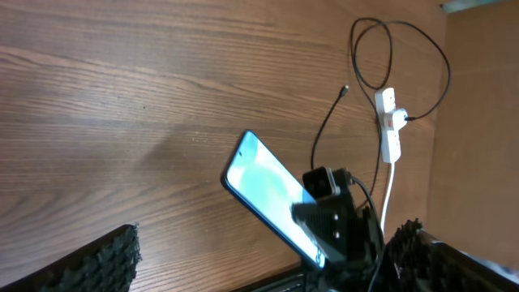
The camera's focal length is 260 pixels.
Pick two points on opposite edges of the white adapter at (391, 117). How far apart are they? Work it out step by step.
Actual size ≈ 20.7 cm
Edge pixels: (388, 87), (397, 159)
Size in pixels = √((397 − 388)² + (159 − 87)²) = 73 px
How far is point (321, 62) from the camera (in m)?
0.562
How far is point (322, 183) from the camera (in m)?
0.360
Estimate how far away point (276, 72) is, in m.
0.491
